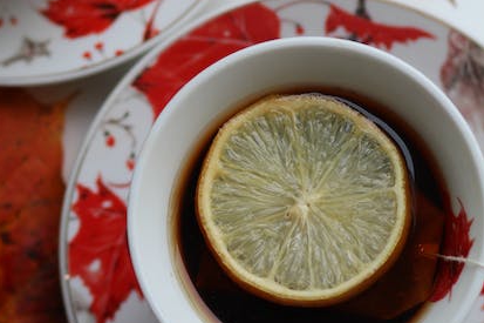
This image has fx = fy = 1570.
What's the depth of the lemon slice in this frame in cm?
Around 40.2 cm.
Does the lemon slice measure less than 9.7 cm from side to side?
Yes.
